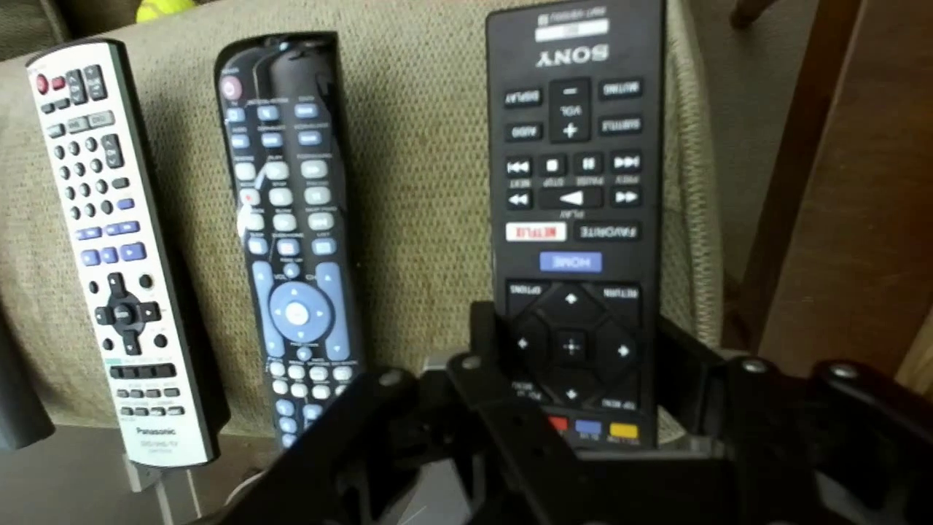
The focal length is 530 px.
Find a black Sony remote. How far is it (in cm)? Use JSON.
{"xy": [572, 240], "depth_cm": 13.7}
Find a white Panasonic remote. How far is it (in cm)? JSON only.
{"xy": [120, 270], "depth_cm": 24.2}
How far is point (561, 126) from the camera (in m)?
0.13
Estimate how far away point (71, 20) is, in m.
0.51
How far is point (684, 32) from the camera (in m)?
0.21
